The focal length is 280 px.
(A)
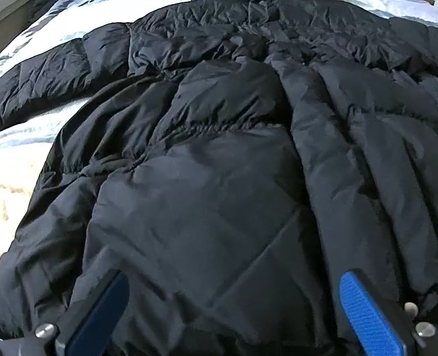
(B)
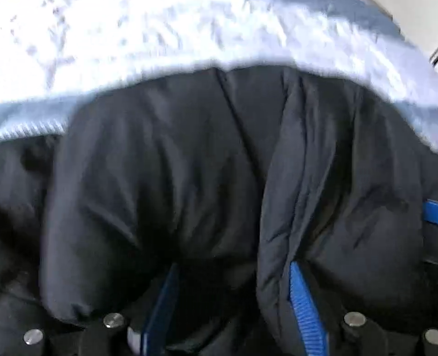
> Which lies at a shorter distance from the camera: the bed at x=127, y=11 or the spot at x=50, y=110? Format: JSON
{"estimate": "spot at x=50, y=110"}
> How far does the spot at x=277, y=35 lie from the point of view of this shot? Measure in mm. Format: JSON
{"estimate_mm": 419}
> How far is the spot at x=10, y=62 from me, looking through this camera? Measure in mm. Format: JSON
{"estimate_mm": 253}
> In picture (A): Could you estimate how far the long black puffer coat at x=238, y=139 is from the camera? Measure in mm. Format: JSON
{"estimate_mm": 213}
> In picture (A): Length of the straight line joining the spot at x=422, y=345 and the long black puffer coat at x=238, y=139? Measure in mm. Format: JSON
{"estimate_mm": 182}
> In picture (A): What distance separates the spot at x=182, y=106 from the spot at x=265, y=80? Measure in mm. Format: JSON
{"estimate_mm": 83}
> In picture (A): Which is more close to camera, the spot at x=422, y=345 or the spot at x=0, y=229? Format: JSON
{"estimate": "spot at x=422, y=345"}
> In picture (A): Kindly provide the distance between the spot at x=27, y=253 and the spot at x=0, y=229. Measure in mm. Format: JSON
{"estimate_mm": 169}
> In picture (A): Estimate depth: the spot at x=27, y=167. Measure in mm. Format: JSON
{"estimate_mm": 310}
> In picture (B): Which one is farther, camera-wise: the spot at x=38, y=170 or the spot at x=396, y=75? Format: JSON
{"estimate": "spot at x=396, y=75"}
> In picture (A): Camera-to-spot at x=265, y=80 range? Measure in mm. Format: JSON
{"estimate_mm": 259}
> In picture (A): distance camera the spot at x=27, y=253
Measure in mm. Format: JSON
{"estimate_mm": 158}
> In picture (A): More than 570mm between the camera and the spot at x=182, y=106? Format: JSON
{"estimate": false}
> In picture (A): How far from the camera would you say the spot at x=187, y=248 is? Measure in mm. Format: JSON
{"estimate_mm": 154}
